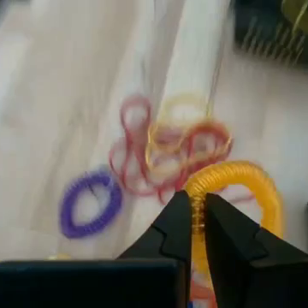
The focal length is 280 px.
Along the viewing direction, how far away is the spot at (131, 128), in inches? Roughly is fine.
Somewhere near 10 inches.
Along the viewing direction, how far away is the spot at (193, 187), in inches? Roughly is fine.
Somewhere near 4 inches.
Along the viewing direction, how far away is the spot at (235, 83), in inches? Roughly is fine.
Somewhere near 10 inches.
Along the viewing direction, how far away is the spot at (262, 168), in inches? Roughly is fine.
Somewhere near 9 inches.
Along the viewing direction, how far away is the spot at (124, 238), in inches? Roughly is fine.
Somewhere near 8 inches.
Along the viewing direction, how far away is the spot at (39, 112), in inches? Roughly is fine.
Somewhere near 10 inches.
